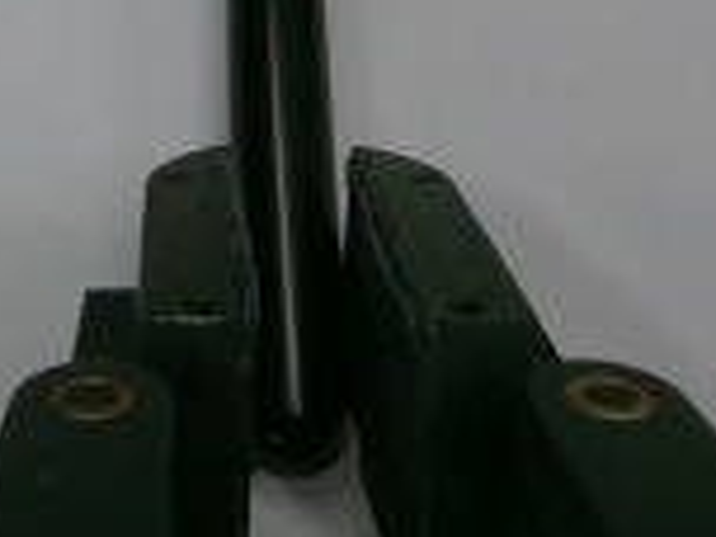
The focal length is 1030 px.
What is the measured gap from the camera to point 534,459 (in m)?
0.069

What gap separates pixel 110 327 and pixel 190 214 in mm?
12

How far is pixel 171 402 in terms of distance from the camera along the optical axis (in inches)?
2.68

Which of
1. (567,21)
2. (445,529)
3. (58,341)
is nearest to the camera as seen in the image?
(445,529)

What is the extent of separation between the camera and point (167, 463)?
62 mm

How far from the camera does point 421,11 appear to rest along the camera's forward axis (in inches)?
5.10

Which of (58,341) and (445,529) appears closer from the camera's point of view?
(445,529)

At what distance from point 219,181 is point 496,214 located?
40 mm

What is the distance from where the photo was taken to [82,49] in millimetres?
122

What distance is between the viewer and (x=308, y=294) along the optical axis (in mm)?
89

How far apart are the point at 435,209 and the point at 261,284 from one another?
16mm

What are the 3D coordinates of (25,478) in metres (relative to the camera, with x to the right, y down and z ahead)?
(-0.020, 0.012, 0.060)

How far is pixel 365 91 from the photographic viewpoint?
0.124 metres

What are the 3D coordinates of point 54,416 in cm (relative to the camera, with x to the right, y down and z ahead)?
(-2.0, 1.0, 6.5)

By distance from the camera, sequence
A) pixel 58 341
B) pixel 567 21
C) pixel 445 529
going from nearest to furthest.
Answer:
1. pixel 445 529
2. pixel 58 341
3. pixel 567 21

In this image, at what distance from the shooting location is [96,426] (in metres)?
0.065

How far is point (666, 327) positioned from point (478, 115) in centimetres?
3.2

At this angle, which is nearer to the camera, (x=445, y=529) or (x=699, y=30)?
(x=445, y=529)

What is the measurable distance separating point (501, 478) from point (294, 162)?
3.3cm

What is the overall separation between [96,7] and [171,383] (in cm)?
6.8

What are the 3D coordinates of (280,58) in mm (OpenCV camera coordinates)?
(-8, -20, 97)

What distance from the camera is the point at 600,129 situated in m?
0.126
